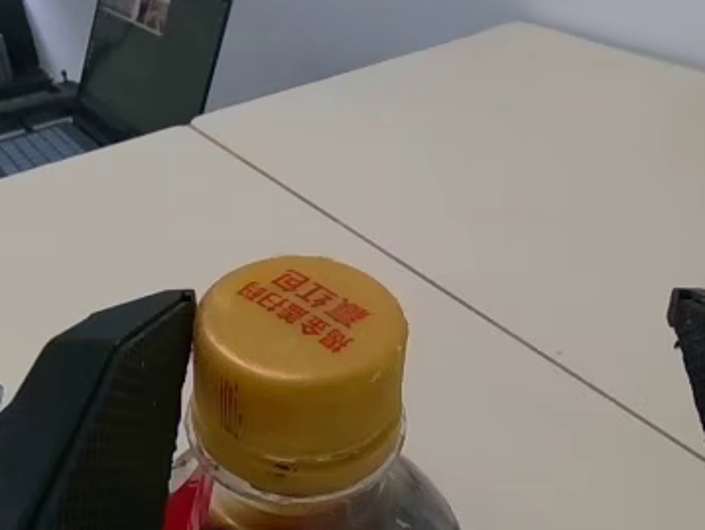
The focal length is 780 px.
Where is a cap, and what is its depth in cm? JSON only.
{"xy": [300, 345], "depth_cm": 9.6}
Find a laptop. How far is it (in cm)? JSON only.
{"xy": [138, 42], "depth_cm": 91.4}
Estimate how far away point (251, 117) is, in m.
0.654
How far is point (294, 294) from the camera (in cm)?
10.5
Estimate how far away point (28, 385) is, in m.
0.071
